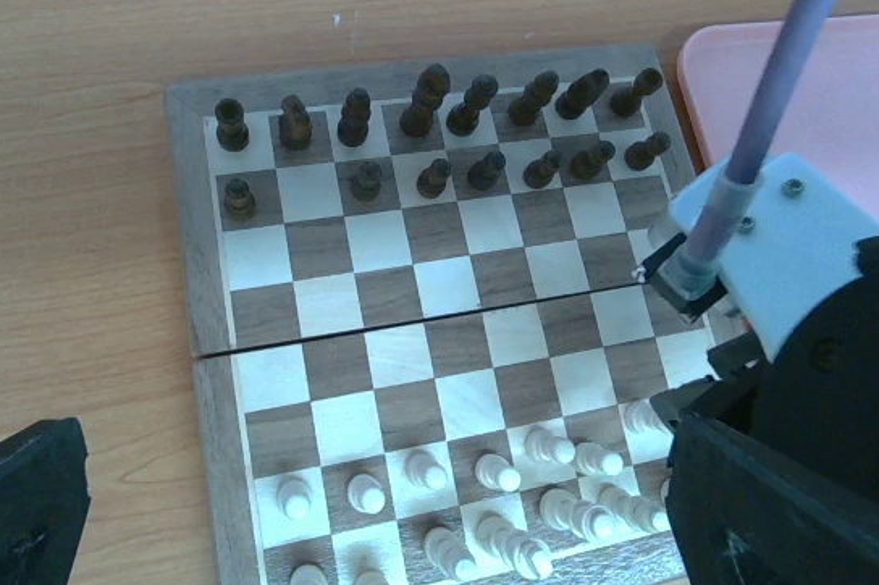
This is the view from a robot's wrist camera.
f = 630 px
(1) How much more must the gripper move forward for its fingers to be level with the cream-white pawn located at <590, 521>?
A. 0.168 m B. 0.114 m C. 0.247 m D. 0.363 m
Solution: B. 0.114 m
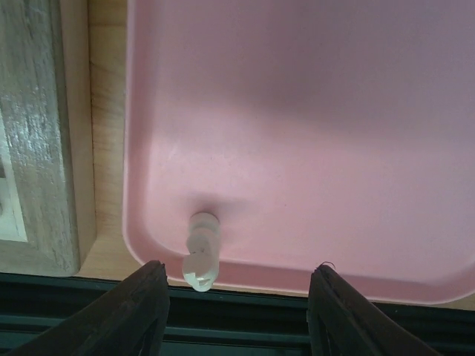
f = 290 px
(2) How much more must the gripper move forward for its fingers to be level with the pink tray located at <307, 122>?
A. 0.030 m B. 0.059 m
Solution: B. 0.059 m
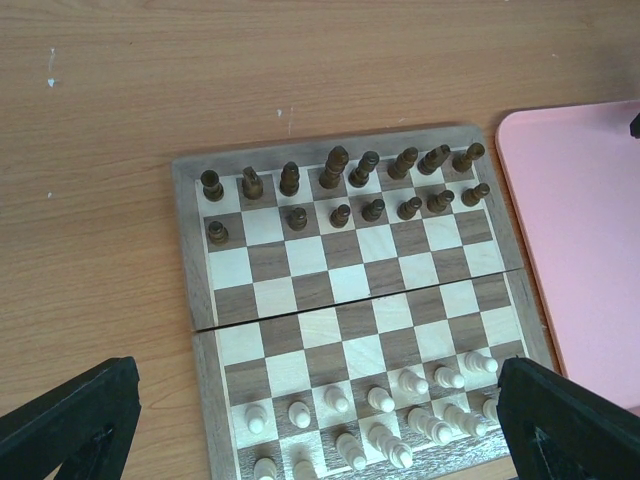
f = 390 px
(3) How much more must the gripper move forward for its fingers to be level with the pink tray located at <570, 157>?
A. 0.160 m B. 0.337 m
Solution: B. 0.337 m
